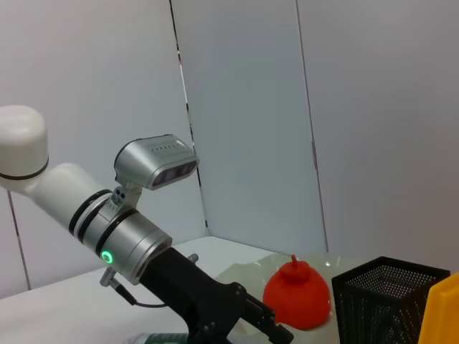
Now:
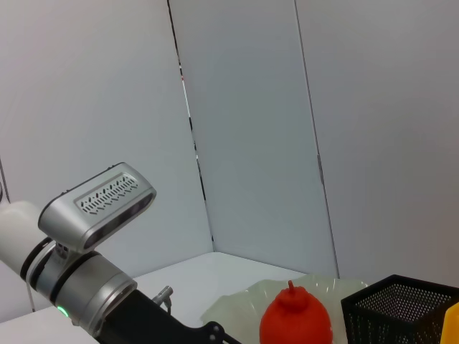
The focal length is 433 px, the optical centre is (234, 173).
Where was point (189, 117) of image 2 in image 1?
[186, 103]
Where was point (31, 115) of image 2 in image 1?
[29, 96]
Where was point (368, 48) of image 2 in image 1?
[364, 38]
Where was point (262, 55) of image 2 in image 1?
[260, 42]
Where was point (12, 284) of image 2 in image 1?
[9, 263]
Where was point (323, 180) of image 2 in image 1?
[317, 167]
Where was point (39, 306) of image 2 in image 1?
[36, 284]
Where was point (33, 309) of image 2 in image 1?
[29, 288]
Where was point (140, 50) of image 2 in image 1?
[138, 33]
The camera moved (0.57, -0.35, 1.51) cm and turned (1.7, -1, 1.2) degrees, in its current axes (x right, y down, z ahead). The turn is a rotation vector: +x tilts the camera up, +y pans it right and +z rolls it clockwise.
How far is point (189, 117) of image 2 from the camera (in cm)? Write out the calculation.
Same point in image 1: (186, 103)
Lens distortion: small
Without the rotation = (186, 103) rotated by (-1.7, 1, -1.2) degrees = (193, 117)
Disparity in x = 193 - 189 = 4 px, too small to triangulate
Depth by eye ~ 100.3 cm
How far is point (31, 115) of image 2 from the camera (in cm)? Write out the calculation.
Same point in image 1: (29, 96)
Lens distortion: small
Without the rotation = (29, 96) rotated by (-1.7, 1, -1.2) degrees = (38, 114)
Disparity in x = 38 - 31 = 7 px, too small to triangulate
Depth by eye ~ 83.5 cm
